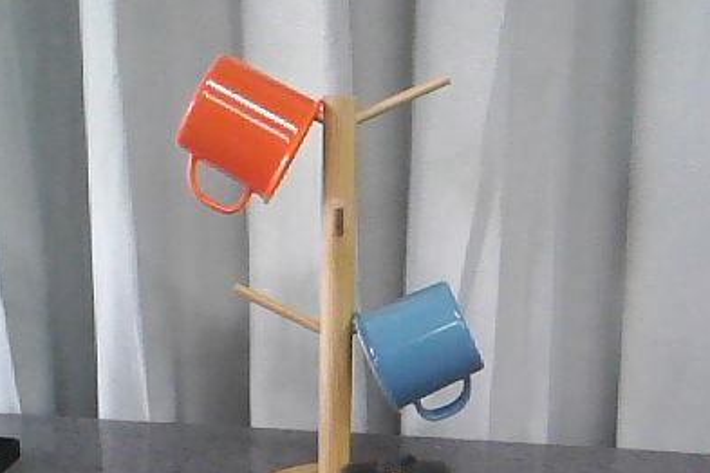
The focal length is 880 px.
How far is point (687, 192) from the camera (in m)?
0.68
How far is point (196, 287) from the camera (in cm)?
77.8
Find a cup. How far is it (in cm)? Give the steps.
Pixel: (416, 340)
Opposite edges: (374, 377), (471, 335)
Size in pixels = √((471 - 374)² + (377 - 335)²) = 106 px
Actual size ≈ 6.8 cm
Distance = focal length · actual size / size in pixels = 880 · 6.8 / 106 = 56.5 cm
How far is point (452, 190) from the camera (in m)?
0.70
